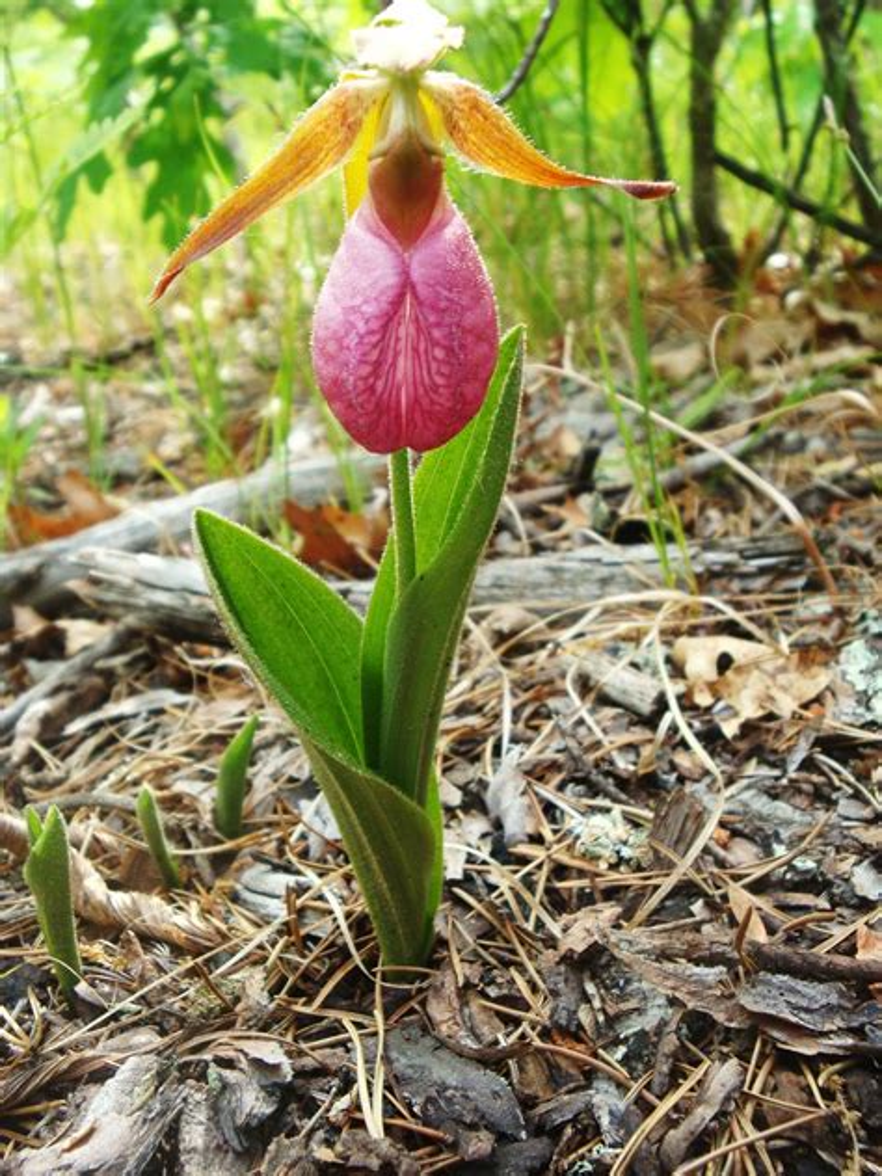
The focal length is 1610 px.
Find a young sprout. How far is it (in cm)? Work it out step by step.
Location: (54, 895)
Opposite edges: (34, 810), (69, 1002)
Apparent size = sqrt((69 - 34)**2 + (1002 - 810)**2) = 195 px
Physical size ~ 4.0 cm
Distance = focal length * physical size / apparent size = 1610 * 4.0 / 195 = 33.0 cm
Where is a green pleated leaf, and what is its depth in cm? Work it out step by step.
Location: (443, 588)
Opposite edges: (391, 782), (518, 332)
Apparent size = sqrt((518 - 391)**2 + (782 - 332)**2) = 468 px
Physical size ~ 9.3 cm
Distance = focal length * physical size / apparent size = 1610 * 9.3 / 468 = 32.0 cm
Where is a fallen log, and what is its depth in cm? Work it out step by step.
Location: (497, 579)
Opposite edges: (73, 590), (804, 562)
Apparent size = sqrt((804 - 73)**2 + (590 - 562)**2) = 732 px
Physical size ~ 21.7 cm
Distance = focal length * physical size / apparent size = 1610 * 21.7 / 732 = 47.7 cm
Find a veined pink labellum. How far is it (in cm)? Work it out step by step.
Location: (406, 313)
Opposite edges: (402, 447), (410, 142)
Apparent size = sqrt((410 - 402)**2 + (447 - 142)**2) = 305 px
Physical size ~ 5.5 cm
Distance = focal length * physical size / apparent size = 1610 * 5.5 / 305 = 29.0 cm
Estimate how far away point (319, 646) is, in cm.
34.2
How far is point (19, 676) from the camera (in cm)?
49.6
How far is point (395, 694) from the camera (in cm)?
32.7
